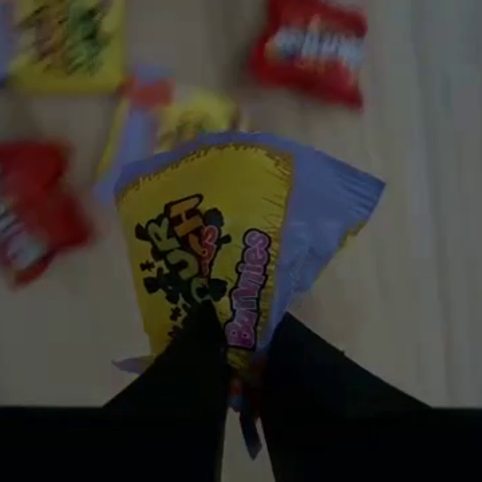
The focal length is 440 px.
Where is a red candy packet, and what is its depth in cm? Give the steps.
Pixel: (308, 52)
Opposite edges: (263, 34), (360, 61)
Apparent span = √((360 − 263)² + (61 − 34)²) = 101 px
Physical span ≈ 6.2 cm
Distance = focal length × physical span / apparent span = 440 × 6.2 / 101 = 27.0 cm
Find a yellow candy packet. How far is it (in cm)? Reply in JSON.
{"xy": [52, 39], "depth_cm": 21.3}
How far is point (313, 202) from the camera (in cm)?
9.4
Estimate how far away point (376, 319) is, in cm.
33.2
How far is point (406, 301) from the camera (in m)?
0.34
